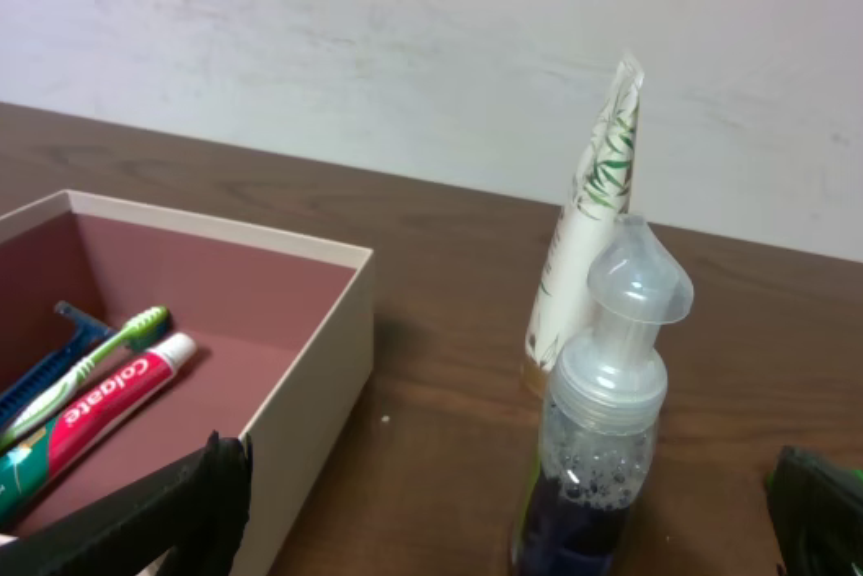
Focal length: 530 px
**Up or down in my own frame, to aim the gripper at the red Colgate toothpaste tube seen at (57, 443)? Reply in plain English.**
In the tool frame, the vertical direction toward the red Colgate toothpaste tube seen at (57, 443) is down.

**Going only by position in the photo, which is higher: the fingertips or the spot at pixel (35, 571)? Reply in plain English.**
The fingertips are higher in the photo.

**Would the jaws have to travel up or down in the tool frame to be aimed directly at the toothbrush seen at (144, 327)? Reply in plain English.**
In the tool frame, pointing straight at the toothbrush seen at (144, 327) requires the gripper to move down.

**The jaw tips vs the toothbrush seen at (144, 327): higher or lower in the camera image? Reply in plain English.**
In the camera image, the jaw tips appear lower than the toothbrush seen at (144, 327).

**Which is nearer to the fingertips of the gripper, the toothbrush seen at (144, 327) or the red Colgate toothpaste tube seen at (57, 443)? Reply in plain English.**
The hand is nearer to either the toothbrush seen at (144, 327) or the red Colgate toothpaste tube seen at (57, 443), and that one is the red Colgate toothpaste tube.

